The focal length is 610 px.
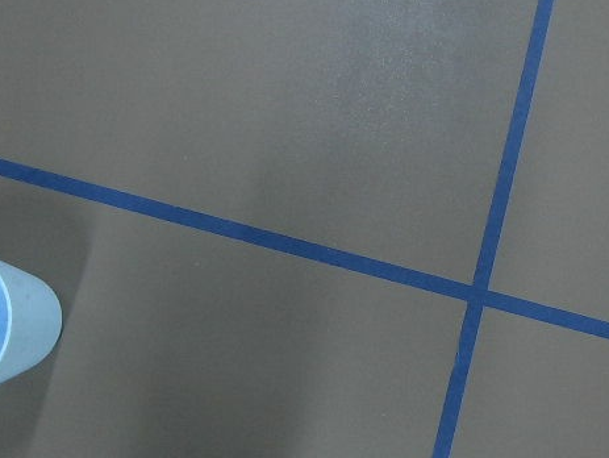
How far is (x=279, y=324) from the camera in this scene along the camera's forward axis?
0.372 metres

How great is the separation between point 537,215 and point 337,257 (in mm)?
131

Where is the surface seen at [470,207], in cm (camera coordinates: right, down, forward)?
(10.5, -1.4, 37.9)

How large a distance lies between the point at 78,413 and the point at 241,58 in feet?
0.779

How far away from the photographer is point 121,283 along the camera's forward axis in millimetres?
376

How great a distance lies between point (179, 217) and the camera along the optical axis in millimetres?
381

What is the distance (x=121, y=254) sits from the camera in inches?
14.90

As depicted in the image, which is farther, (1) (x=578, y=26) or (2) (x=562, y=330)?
(1) (x=578, y=26)

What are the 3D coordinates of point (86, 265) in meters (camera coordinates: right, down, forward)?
(-0.131, 0.022, 0.378)

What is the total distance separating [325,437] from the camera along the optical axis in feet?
1.190

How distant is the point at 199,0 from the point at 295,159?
0.405ft

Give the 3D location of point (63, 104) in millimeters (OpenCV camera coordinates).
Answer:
(-151, -78, 391)

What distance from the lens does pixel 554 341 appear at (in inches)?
14.48

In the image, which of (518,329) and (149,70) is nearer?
(518,329)

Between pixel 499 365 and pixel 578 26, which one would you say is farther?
pixel 578 26

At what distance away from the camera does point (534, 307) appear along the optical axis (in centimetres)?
37.1

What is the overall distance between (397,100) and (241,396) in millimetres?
208

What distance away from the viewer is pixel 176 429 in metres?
0.365

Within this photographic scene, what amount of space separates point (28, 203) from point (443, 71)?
0.274 metres

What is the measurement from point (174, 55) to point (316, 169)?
117mm

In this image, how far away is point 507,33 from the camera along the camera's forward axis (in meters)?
0.393
